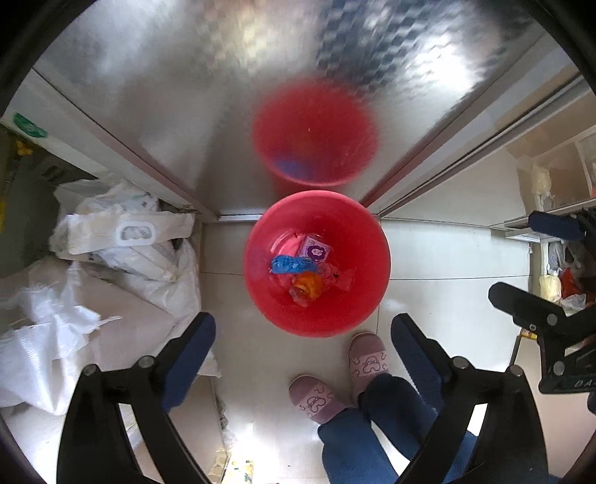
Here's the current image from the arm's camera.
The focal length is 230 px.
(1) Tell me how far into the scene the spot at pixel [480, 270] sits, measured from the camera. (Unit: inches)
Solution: about 23 inches
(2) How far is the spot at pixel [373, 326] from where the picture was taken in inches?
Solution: about 22 inches
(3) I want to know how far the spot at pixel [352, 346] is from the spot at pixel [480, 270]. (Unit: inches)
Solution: about 20 inches
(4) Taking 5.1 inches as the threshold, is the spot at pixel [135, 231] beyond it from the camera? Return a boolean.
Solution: true
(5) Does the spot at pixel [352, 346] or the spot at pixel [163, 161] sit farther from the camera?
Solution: the spot at pixel [352, 346]
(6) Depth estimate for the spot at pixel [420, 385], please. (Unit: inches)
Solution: about 3 inches
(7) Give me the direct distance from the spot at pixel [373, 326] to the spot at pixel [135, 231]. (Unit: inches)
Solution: about 23 inches
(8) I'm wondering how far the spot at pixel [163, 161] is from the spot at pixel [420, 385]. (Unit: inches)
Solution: about 13 inches
